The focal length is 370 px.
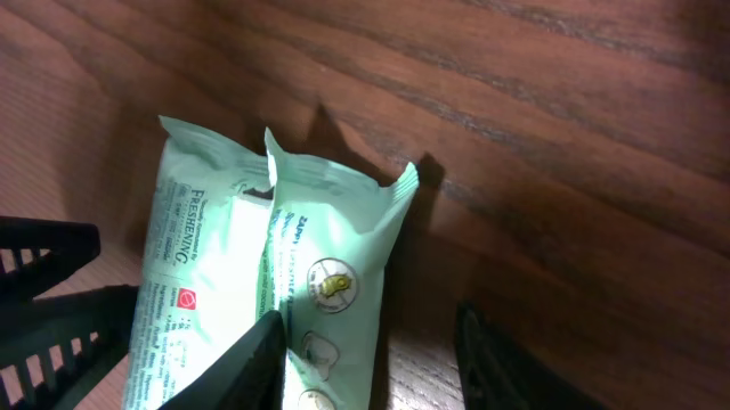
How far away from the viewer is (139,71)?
5.74 inches

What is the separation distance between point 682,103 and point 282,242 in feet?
0.311

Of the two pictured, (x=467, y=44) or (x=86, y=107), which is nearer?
(x=467, y=44)

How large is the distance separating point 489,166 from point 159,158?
12.0 centimetres

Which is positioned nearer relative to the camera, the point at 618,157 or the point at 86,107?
the point at 618,157

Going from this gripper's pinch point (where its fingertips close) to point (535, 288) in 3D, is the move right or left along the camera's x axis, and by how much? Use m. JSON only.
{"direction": "right", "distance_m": 0.043}

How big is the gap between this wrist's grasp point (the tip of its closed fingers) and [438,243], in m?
0.032

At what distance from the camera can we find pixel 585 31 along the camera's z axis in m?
0.087

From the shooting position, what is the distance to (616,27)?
8.4cm

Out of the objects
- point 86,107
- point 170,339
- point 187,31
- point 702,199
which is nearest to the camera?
point 702,199

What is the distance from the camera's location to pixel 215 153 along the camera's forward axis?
0.109 meters

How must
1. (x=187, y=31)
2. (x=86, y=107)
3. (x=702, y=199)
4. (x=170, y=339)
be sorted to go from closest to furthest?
(x=702, y=199) < (x=170, y=339) < (x=187, y=31) < (x=86, y=107)

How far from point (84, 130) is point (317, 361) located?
14.8 centimetres

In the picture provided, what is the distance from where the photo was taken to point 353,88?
110mm

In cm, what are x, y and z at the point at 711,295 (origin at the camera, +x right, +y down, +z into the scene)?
(7.4, 2.0, 7.8)

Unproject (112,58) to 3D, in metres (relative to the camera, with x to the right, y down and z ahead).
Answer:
(-0.103, -0.060, 0.152)

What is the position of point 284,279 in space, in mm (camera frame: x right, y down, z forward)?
(-19, 18, 89)

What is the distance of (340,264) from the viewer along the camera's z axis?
8.8 centimetres

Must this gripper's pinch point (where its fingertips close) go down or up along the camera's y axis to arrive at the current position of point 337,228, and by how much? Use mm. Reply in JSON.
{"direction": "up", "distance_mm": 29}

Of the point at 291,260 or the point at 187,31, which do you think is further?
the point at 187,31

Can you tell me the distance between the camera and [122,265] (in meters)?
0.149

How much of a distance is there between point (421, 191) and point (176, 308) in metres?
0.074

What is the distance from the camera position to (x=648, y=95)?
8.2cm

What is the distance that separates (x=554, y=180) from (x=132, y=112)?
15.3cm

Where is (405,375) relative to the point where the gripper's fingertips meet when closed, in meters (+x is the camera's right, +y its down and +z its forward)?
(0.013, 0.014, 0.009)

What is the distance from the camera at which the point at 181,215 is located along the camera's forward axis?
0.099 metres

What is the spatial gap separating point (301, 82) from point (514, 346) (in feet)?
0.308
